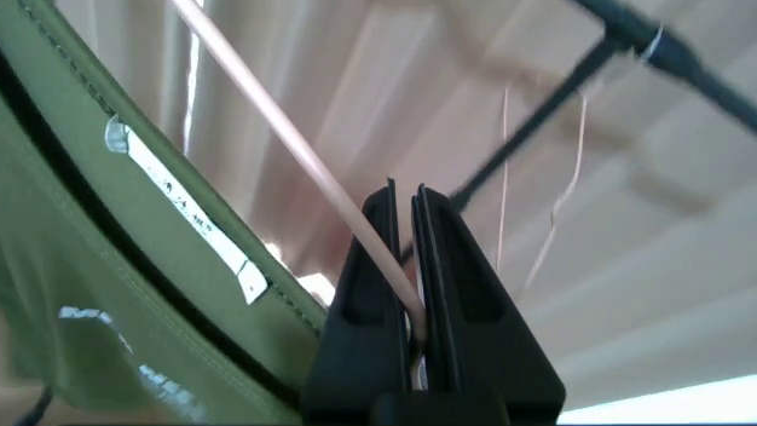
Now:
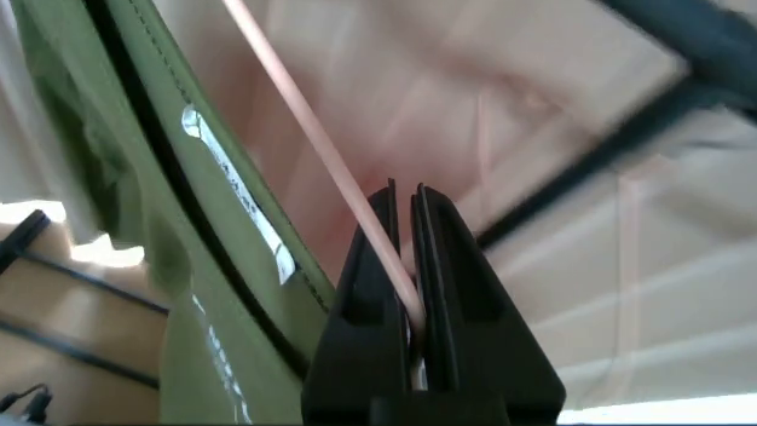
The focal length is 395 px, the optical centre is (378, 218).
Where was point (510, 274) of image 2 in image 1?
[512, 257]
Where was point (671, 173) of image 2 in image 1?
[638, 157]
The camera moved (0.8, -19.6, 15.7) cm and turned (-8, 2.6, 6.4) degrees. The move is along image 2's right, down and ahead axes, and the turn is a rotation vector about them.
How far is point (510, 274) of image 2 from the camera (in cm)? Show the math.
Match in image 1: (512, 257)
Lens distortion: small
With the camera's turn undone = (512, 257) rotated by (8, -2.6, -6.4) degrees = (493, 188)
Shift in y = 188 - 274 = -86 px
Pixels from centre = 188 - 218 = -30 px
Depth = (focal length · move down - pixels from centre · move ahead) / shift = (395 · (-19.6) - (-30) · 15.7) / (-86) = (-7742 - (-471)) / (-86) = -7271 / (-86) = 84.5 cm
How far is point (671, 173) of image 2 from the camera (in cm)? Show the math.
Match in image 1: (638, 157)
Lens distortion: small
With the camera's turn undone = (638, 157) rotated by (8, -2.6, -6.4) degrees = (610, 73)
Shift in y = 73 - 173 = -100 px
Pixels from centre = 73 - 218 = -145 px
Depth = (focal length · move down - pixels from centre · move ahead) / shift = (395 · (-19.6) - (-145) · 15.7) / (-100) = (-7742 - (-2276.5)) / (-100) = -5465.5 / (-100) = 54.7 cm
